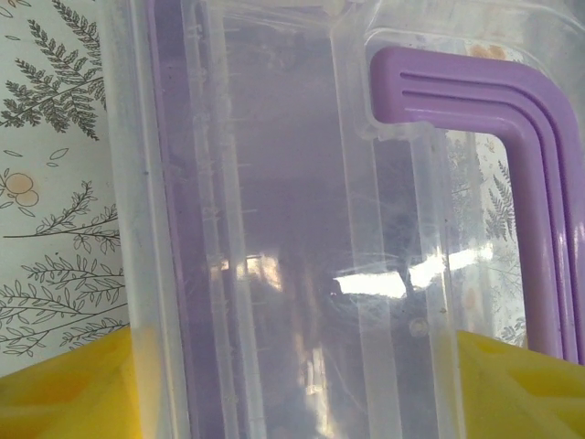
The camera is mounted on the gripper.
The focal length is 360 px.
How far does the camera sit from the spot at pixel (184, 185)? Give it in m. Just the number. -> 0.189
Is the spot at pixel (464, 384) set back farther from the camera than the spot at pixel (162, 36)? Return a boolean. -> false
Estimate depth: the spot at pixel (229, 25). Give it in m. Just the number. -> 0.193
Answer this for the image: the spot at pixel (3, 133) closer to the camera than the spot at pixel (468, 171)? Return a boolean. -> true
